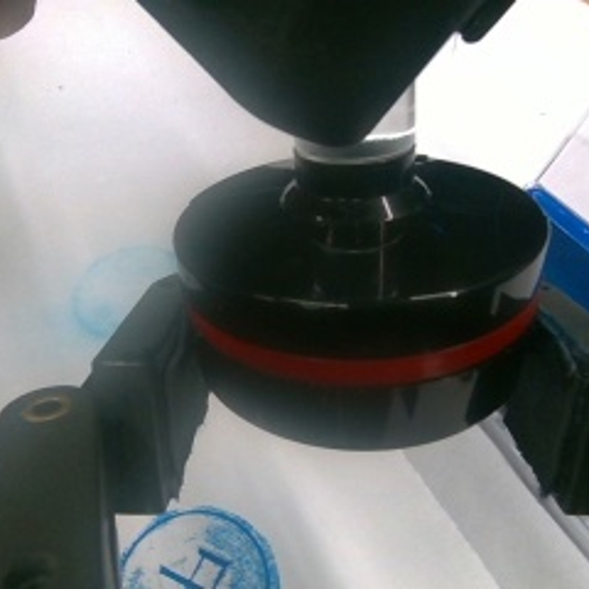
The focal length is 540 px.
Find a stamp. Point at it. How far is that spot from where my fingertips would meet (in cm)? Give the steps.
Where the fingertips would meet: pixel (348, 325), depth ≈ 11.2 cm
Stamp: pixel (200, 548), depth ≈ 14.2 cm
Forward = object depth − fingertip depth = 14.2 − 11.2 = 3.0 cm
Right of the fingertips ≈ -3.7 cm
Down from the fingertips ≈ 6.2 cm
Total distance = √(forward² + right² + down²) = √(3.0² + (-3.7)² + 6.2²) = 7.8 cm
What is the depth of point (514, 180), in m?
0.26
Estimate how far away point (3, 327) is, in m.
0.18
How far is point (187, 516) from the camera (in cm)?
14.7
